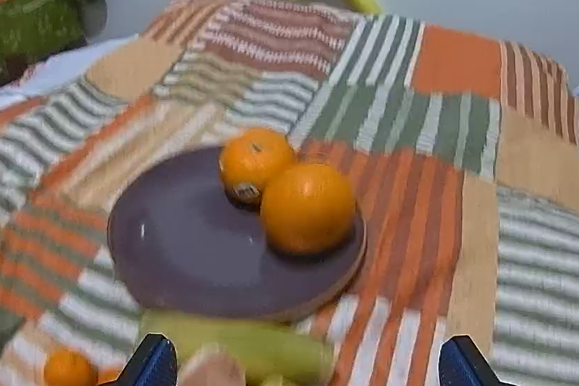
The real width of the orange located at (308, 209) is roughly 2.5 in.
In the real scene, the orange located at (308, 209) and the dark purple plate located at (187, 249) are separated by 3.9 in, point to point.
The distance between the lens and the dark purple plate is 12.3 in.
The orange located at (308, 209) has a depth from the camera of 11.0 in.
